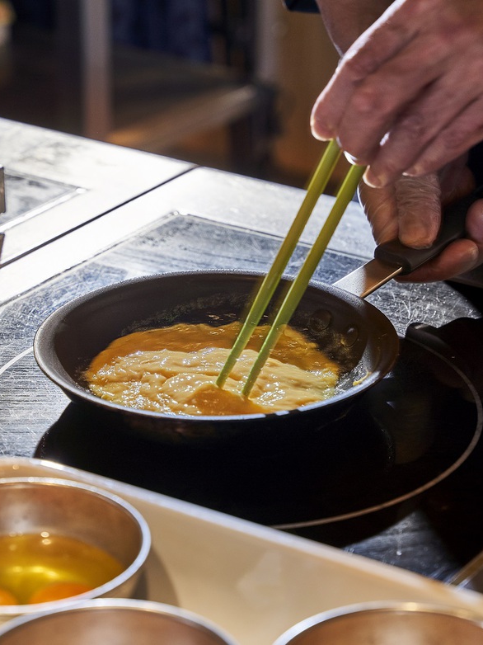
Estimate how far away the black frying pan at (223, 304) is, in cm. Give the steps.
Opposite edges: (33, 356), (398, 356)
Real span ≈ 21.2 cm
Span in pixels = 398 - 33 = 365 px
Focal length ≈ 2420 px
Depth = focal length × real span / span in pixels = 2420 × 21.2 / 365 = 140.6 cm
